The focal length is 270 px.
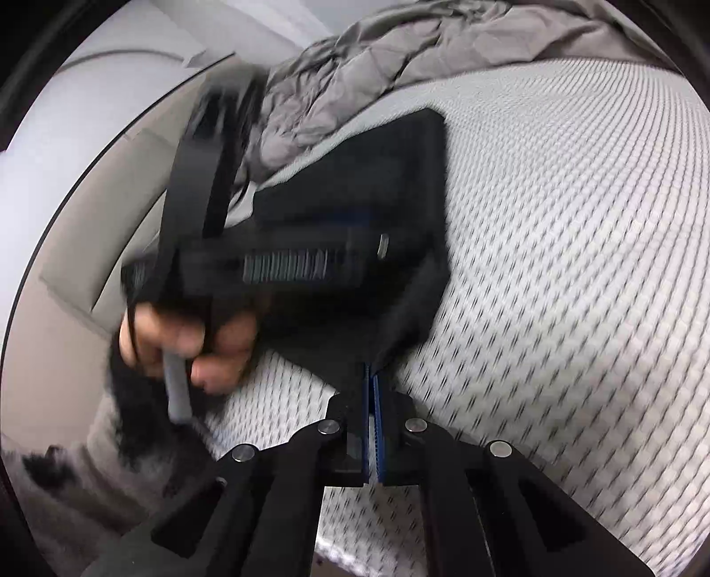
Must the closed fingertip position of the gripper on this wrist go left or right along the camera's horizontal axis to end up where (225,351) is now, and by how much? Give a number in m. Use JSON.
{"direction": "left", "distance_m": 0.093}

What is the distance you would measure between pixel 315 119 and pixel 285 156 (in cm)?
11.8

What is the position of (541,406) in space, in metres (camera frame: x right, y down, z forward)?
(0.073, 0.043, 0.088)

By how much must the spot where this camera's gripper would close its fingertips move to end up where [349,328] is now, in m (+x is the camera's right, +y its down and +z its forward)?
(-0.009, -0.022, 0.024)

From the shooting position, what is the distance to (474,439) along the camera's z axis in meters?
0.097

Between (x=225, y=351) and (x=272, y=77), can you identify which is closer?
(x=225, y=351)

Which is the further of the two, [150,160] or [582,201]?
[150,160]

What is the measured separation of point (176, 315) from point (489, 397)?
0.170 metres

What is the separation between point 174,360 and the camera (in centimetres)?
14.9

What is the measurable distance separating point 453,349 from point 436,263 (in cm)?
5.0

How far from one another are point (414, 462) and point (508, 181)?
17.5 cm

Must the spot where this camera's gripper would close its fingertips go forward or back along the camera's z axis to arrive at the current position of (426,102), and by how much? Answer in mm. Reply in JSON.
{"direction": "forward", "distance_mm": 196}

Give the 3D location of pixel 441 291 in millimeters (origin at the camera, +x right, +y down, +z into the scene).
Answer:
(42, -5, 142)

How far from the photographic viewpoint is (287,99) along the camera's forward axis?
2.035 ft

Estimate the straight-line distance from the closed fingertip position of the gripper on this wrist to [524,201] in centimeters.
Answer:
13.9

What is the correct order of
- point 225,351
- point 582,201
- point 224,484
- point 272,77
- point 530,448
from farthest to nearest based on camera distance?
point 272,77 > point 225,351 > point 582,201 > point 530,448 > point 224,484

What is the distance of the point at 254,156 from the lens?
0.691 meters

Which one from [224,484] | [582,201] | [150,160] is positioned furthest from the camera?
[150,160]

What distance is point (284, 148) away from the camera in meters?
0.567

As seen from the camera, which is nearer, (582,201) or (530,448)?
(530,448)

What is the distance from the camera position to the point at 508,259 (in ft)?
0.419

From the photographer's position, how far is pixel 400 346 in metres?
0.130

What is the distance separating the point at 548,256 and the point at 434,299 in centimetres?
6.6

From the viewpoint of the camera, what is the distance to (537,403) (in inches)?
3.51

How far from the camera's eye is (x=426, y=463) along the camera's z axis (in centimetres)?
6.0

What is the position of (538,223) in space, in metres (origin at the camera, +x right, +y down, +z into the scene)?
(0.099, -0.045, 0.126)

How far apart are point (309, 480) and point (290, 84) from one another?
940mm
